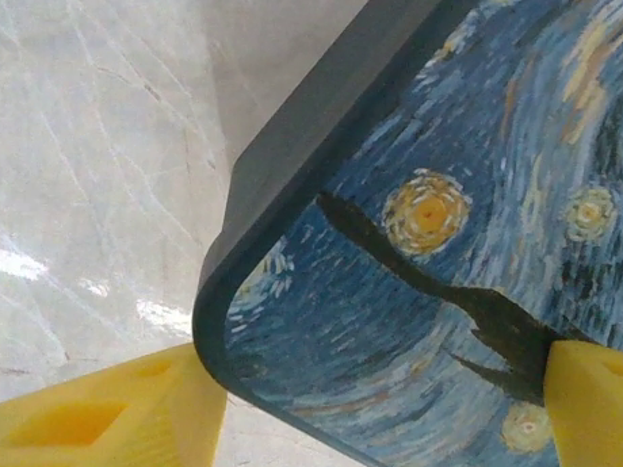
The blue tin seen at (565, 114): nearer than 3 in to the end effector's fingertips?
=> Yes
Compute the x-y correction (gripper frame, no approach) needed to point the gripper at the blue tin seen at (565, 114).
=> Right by 1.0 in, up by 1.8 in
